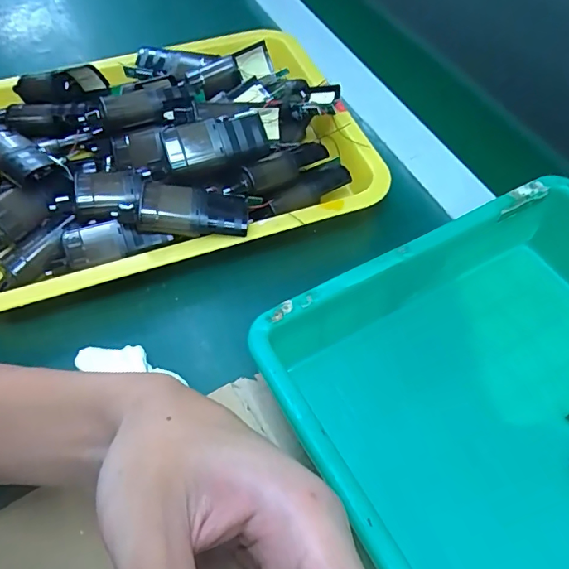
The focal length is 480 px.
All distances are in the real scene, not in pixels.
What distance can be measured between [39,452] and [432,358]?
0.236 m

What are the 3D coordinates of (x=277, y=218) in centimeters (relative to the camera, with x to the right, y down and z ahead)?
(-0.5, -4.9, 35.1)

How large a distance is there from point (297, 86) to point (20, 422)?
337mm

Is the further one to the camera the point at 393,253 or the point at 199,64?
the point at 199,64

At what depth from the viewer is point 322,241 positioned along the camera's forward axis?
1.298ft

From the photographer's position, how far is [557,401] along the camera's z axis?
0.997ft

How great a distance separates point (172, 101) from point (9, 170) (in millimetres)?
131

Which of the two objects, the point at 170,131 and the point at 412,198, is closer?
the point at 170,131

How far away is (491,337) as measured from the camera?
0.328 m

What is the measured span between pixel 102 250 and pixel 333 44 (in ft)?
1.613

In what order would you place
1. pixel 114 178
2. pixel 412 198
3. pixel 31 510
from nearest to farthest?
pixel 31 510 < pixel 114 178 < pixel 412 198

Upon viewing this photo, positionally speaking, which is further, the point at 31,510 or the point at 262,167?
the point at 262,167

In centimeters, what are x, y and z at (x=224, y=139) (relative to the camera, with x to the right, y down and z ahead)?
(-4.4, -10.8, 35.4)

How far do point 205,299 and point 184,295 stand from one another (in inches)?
0.68

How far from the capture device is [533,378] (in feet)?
1.027

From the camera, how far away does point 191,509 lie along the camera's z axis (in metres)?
0.142

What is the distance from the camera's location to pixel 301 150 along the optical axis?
0.384 metres

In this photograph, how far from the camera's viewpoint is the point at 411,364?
1.047 ft

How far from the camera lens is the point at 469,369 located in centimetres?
31.8

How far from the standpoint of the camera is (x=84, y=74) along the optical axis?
389mm

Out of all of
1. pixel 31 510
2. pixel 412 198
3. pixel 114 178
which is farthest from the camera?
pixel 412 198

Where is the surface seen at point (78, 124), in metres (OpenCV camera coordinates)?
(-0.176, -0.136, 0.403)

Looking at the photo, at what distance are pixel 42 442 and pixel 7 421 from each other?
0.076ft
